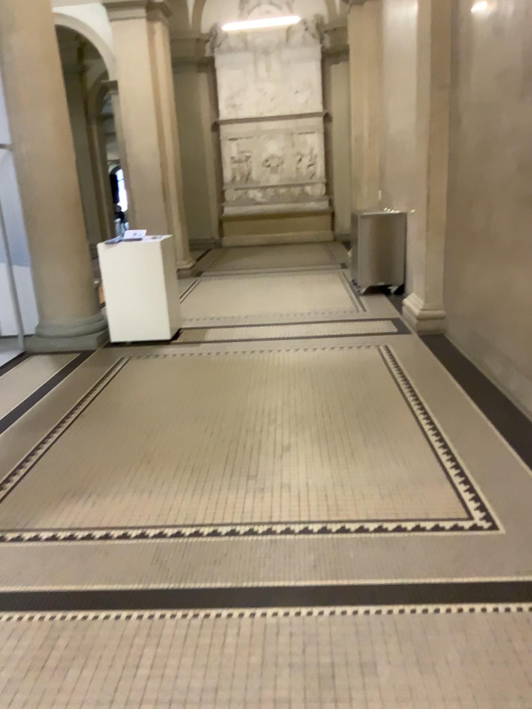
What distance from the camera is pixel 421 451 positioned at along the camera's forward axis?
322 centimetres

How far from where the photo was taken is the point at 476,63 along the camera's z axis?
4184 millimetres

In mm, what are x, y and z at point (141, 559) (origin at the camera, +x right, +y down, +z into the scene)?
(-506, 871, 2404)

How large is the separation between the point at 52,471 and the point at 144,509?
0.75 meters

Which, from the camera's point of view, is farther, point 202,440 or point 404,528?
point 202,440

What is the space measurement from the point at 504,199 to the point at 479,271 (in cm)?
65

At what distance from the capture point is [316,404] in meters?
3.96

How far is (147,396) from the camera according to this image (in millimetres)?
4293

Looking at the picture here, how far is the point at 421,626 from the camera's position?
1.96m

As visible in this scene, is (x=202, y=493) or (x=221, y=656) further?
(x=202, y=493)

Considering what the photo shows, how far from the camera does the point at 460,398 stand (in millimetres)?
3898

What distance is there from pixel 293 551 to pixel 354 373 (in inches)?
88.8

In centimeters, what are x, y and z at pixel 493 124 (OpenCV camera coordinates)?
(153, -149, 393)

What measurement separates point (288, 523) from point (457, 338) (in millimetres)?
2938

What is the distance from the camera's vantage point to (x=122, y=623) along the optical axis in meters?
2.07

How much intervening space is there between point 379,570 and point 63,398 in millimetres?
2897

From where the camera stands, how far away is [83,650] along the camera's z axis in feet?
6.41

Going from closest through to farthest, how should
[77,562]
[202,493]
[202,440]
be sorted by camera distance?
[77,562] < [202,493] < [202,440]

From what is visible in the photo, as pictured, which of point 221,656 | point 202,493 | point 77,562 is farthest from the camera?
point 202,493

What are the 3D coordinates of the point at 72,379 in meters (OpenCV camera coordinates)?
(-1.57, 0.27, 4.79)

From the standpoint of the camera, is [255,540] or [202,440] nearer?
[255,540]

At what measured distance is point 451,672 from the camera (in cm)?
177

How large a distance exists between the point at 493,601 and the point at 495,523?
20.3 inches
